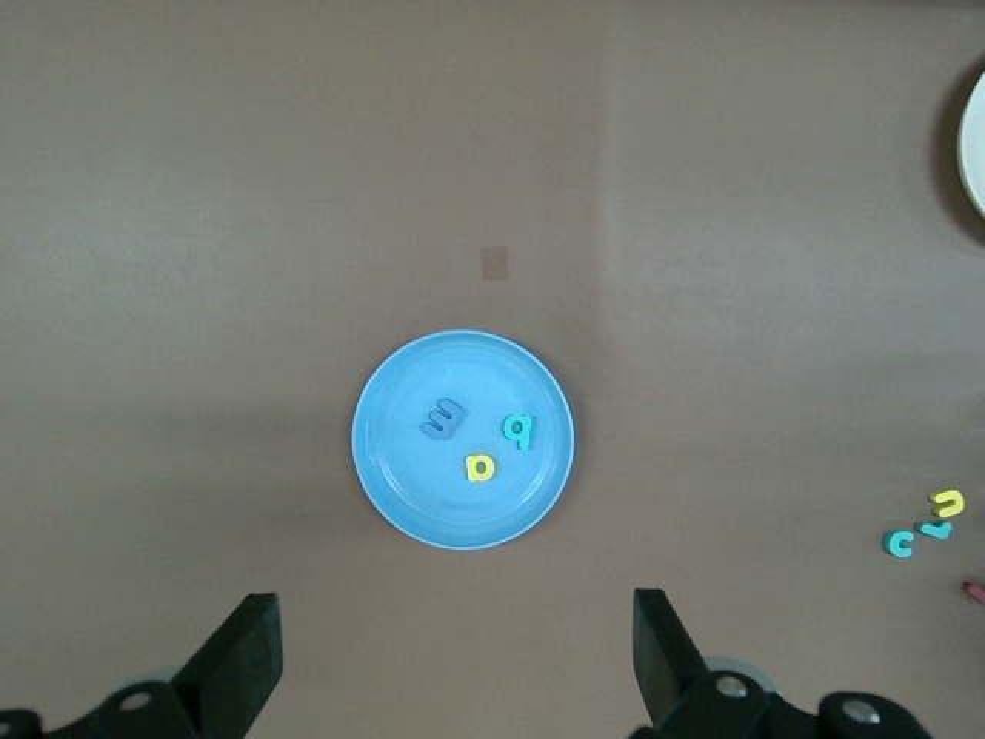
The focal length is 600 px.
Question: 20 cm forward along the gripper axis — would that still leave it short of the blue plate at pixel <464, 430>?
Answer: Yes.

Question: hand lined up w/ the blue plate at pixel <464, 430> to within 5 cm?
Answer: Yes.

